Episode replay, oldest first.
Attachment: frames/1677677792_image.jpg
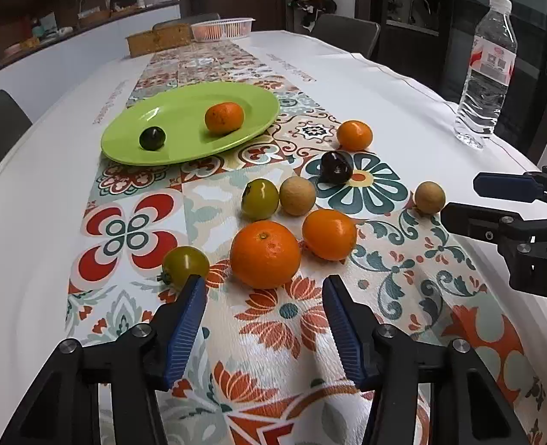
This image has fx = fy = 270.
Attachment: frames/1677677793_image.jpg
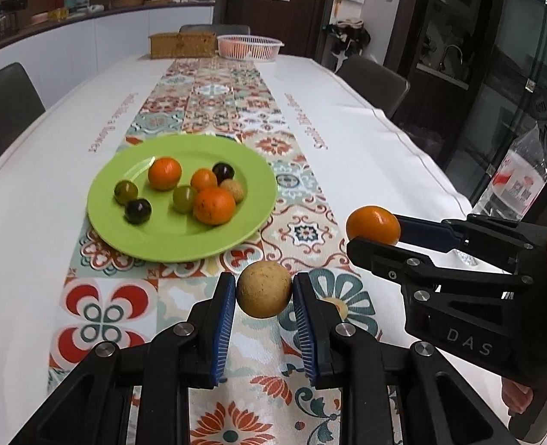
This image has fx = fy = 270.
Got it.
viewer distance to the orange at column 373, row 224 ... 6 inches
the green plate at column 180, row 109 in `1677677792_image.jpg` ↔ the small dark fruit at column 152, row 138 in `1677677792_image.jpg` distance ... 4 inches
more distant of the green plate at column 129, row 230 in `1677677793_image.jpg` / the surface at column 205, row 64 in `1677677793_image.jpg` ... the surface at column 205, row 64 in `1677677793_image.jpg`
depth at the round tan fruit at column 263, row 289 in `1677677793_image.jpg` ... 4 inches
